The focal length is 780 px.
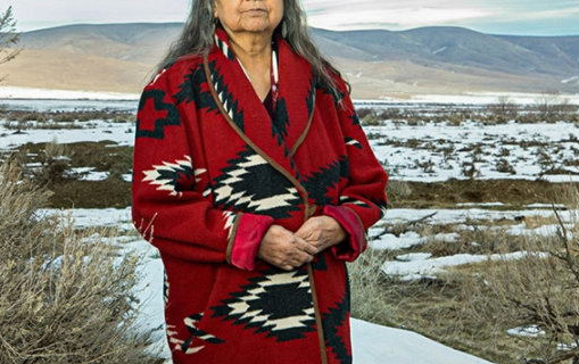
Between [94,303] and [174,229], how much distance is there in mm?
1036

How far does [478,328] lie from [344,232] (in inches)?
204

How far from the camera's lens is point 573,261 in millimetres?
4110

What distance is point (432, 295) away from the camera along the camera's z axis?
7.82 meters

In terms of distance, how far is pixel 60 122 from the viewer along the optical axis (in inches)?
1378

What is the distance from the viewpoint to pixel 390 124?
3710cm

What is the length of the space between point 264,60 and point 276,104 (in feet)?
0.47

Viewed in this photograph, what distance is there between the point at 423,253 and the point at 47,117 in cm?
3465

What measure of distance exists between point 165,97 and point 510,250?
26.1 ft

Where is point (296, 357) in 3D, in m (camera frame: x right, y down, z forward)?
(0.02, 0.49, 2.19)

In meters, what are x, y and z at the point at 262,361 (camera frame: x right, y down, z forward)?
(-0.08, 0.50, 2.18)

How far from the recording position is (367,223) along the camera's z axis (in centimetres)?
231

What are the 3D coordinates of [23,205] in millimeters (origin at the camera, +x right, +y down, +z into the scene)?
(-1493, 132, 4302)

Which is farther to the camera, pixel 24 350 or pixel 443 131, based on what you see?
pixel 443 131

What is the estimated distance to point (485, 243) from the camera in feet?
32.3

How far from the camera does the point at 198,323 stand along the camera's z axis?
7.17 ft

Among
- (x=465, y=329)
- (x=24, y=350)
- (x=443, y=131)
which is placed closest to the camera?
(x=24, y=350)

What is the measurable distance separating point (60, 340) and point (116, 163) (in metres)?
14.5

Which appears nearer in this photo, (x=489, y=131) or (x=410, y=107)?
(x=489, y=131)

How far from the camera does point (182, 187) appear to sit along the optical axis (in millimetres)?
2145

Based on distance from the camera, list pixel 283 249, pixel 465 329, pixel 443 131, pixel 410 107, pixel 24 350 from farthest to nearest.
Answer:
pixel 410 107
pixel 443 131
pixel 465 329
pixel 24 350
pixel 283 249

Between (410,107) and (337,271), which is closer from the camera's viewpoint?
(337,271)

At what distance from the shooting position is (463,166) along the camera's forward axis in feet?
60.5
